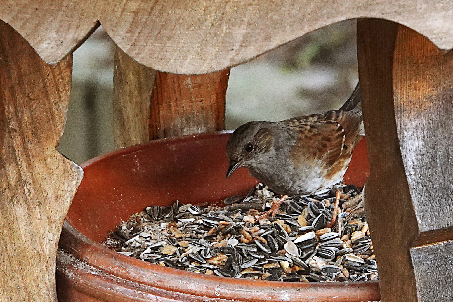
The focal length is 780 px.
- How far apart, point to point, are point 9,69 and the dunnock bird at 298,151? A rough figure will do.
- 228 millimetres
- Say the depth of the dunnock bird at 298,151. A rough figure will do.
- 542 millimetres
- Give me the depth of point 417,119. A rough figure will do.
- 350 millimetres
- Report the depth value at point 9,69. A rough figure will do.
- 382 millimetres
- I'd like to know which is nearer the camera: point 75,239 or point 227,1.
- point 227,1
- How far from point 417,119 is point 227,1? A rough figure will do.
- 106 millimetres
